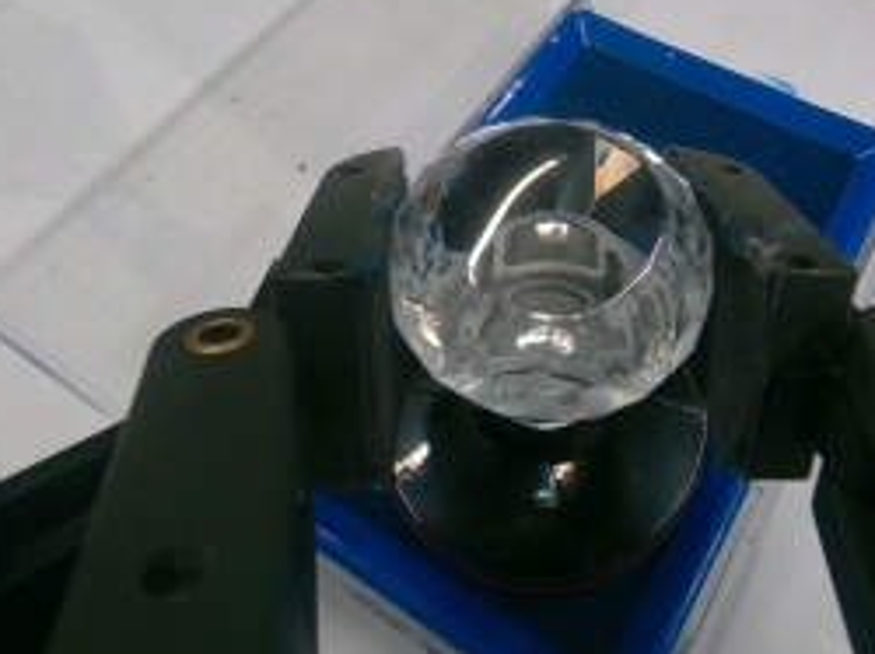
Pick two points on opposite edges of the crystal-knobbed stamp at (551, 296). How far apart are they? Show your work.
True size ≈ 3.8 cm
Opposite edges: (551, 120), (551, 428)
Size in pixels = 428 - 120 = 308 px
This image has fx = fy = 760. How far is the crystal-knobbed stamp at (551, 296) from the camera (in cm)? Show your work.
Depth = focal length * true size / size in pixels = 760 * 3.8 / 308 = 9.4 cm
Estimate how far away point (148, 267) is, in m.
0.17
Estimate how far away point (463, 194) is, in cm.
9.3
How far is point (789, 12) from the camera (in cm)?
20.7
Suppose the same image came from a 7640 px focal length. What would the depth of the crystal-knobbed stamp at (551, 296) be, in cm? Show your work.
Depth = focal length * true size / size in pixels = 7640 * 3.8 / 308 = 94.3 cm
